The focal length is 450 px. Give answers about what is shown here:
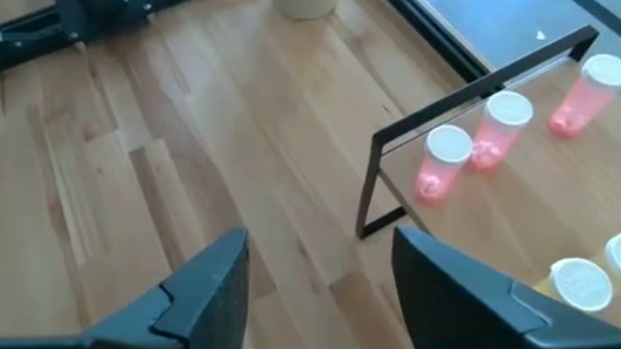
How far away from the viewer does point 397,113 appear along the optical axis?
1.771ft

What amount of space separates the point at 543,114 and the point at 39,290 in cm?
49.2

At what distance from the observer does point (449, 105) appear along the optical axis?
0.32 meters

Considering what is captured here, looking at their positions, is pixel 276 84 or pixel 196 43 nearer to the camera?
pixel 276 84

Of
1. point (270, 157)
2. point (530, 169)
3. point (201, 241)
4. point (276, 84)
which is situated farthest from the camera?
point (276, 84)

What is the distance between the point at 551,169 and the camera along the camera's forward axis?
33.2cm

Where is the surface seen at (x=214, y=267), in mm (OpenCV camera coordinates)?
(-17, 17, 80)

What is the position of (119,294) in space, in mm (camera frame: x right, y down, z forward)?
(-191, 120, 434)

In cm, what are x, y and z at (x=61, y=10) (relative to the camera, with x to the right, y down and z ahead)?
(-34.0, -22.4, 58.2)

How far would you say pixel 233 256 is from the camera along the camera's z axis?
8.5cm

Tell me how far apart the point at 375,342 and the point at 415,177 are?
0.578 feet

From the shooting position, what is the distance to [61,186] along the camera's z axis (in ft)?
1.63

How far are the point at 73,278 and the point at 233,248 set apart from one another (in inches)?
16.90

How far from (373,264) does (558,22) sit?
1745 mm

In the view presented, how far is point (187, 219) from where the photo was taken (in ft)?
1.56

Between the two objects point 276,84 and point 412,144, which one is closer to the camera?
point 412,144

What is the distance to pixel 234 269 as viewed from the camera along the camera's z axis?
8.1cm

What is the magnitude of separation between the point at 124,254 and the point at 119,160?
0.12 metres

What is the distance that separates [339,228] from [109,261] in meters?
0.24

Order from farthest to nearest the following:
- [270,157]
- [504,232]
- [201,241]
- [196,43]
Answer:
[196,43], [270,157], [201,241], [504,232]

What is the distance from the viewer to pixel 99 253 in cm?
45.6

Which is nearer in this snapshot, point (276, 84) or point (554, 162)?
point (554, 162)

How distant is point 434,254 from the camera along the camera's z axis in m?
0.09
